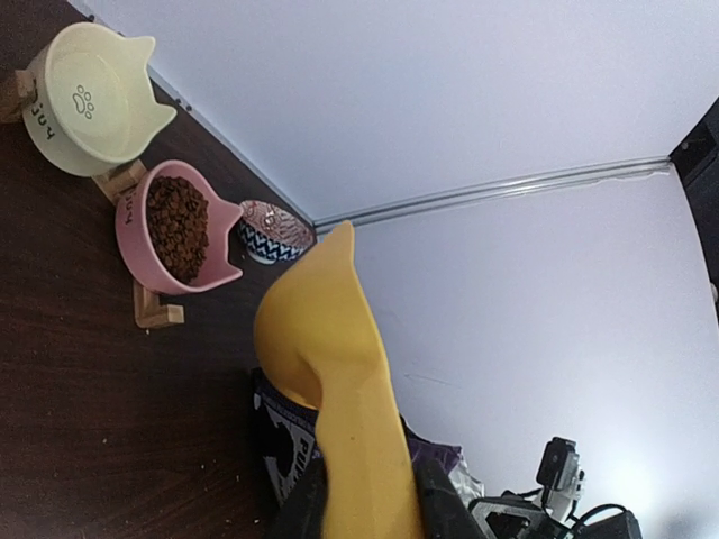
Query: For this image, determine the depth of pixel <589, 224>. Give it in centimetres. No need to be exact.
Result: 78 cm.
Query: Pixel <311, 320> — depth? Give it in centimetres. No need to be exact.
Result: 12 cm.
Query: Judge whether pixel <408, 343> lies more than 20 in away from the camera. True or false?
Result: True.
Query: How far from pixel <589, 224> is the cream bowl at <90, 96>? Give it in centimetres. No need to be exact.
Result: 93 cm.
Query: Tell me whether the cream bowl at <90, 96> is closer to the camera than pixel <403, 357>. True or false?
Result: True.
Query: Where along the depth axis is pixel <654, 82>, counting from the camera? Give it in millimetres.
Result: 491 mm.
